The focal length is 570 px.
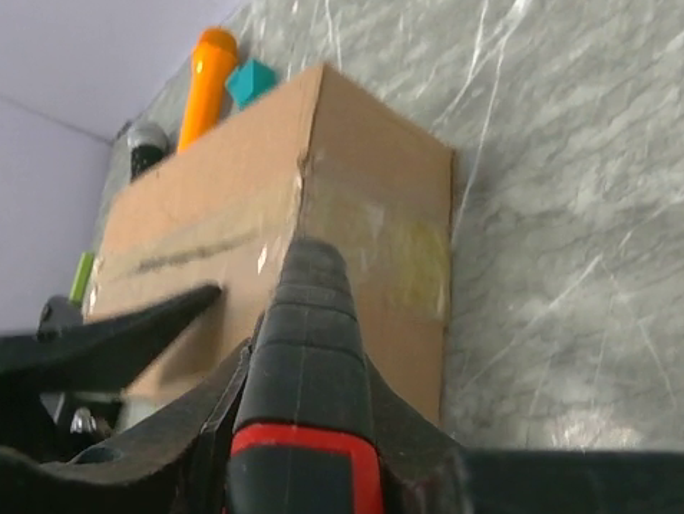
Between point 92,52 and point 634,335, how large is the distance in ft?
2.679

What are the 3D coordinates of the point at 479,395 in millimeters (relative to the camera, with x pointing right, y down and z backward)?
(66, 66, -269)

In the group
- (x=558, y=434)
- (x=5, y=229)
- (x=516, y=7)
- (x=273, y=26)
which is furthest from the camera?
(x=5, y=229)

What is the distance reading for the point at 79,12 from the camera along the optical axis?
739mm

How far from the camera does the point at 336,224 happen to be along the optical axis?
0.843 feet

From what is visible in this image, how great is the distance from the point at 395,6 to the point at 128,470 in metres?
0.427

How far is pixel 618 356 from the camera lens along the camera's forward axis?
22.7 centimetres

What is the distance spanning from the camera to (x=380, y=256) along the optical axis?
272 millimetres

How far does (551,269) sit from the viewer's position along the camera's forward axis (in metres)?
0.263

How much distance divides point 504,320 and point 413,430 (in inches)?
7.75

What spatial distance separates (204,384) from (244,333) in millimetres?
142

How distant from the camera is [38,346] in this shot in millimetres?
223

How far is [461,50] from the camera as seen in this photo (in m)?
0.358

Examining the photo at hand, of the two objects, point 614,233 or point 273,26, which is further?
point 273,26

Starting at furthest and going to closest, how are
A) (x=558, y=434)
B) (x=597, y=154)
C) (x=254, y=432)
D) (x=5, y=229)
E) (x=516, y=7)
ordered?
1. (x=5, y=229)
2. (x=516, y=7)
3. (x=597, y=154)
4. (x=558, y=434)
5. (x=254, y=432)

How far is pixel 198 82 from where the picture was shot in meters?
0.596

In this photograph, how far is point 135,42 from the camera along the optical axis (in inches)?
30.98

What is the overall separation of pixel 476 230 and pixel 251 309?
129 millimetres

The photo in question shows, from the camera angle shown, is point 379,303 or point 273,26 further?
point 273,26

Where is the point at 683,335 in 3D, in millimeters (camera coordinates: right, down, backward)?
(128, 29, -213)

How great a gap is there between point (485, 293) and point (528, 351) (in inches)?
1.54

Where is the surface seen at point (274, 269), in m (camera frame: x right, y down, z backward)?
(-0.029, 0.005, -0.245)
